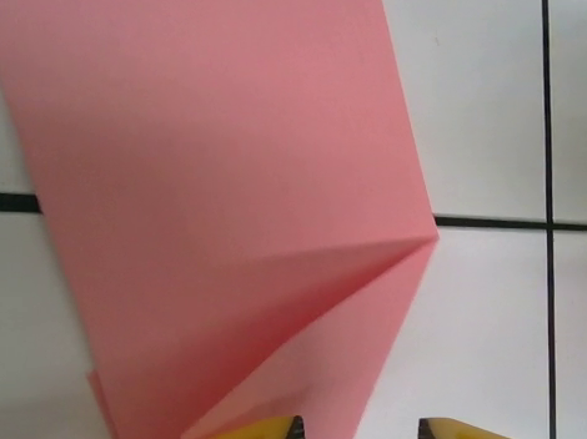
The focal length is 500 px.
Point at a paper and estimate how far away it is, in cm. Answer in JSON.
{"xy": [234, 182], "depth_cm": 12.1}
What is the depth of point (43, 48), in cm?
10.0
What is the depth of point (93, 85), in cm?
10.5
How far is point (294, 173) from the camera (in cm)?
13.0
